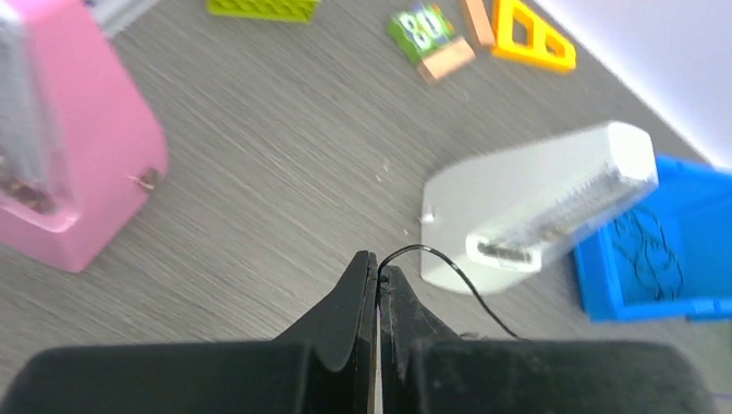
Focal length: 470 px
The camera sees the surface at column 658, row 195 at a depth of 51.8 cm.
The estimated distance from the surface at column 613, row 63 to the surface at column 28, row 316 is 72.7 cm.
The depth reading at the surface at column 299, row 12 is 45.4 cm.
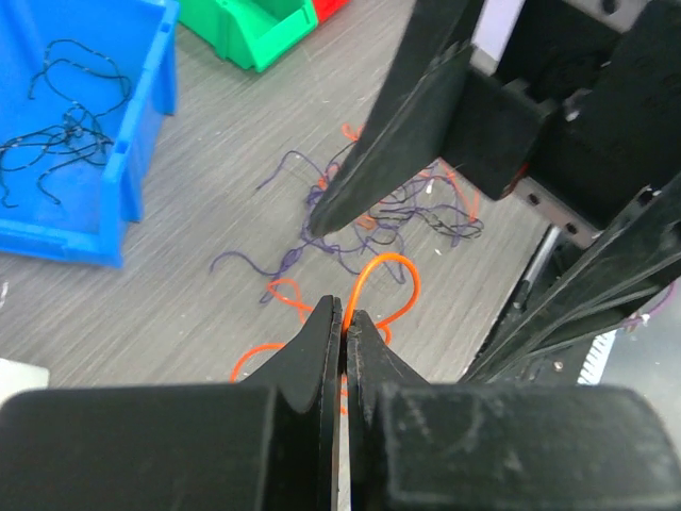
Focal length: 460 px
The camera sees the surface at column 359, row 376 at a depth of 8.5 cm.
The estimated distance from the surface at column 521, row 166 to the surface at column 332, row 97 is 43.7 cm.
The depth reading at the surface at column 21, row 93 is 45.3 cm.
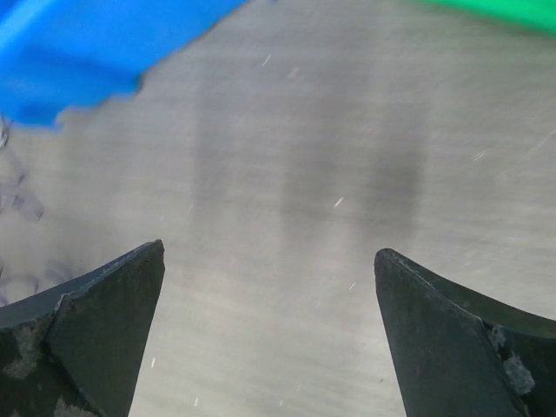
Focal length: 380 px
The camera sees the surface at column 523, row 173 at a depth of 21.1 cm.
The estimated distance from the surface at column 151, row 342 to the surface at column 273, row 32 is 26.3 cm.
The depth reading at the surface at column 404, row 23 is 22.3 cm.
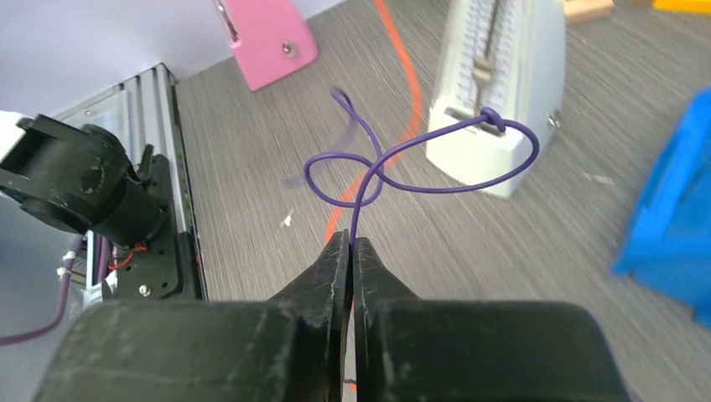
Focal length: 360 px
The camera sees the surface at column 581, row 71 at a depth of 37.4 cm.
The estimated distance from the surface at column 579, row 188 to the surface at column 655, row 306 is 10.6 cm.
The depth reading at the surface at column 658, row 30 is 37.4 cm.
